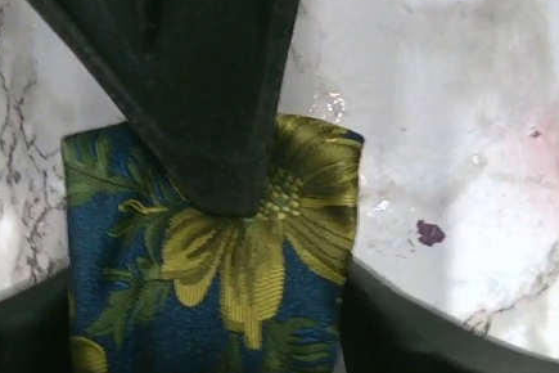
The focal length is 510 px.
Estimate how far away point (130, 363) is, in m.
0.095
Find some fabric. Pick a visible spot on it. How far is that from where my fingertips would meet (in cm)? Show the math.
Where the fingertips would meet: at (223, 266), depth: about 14.9 cm
Fabric: at (206, 338), depth: about 9.4 cm
Ahead = object depth - fingertip depth = 9.4 - 14.9 = -5.5 cm
Right of the fingertips: about -0.1 cm
Down from the fingertips: about 0.7 cm
Straight-line distance = sqrt(ahead^2 + right^2 + down^2) = sqrt((-5.5)^2 + (-0.1)^2 + 0.7^2) = 5.5 cm
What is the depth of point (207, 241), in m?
0.098
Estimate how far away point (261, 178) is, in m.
0.096
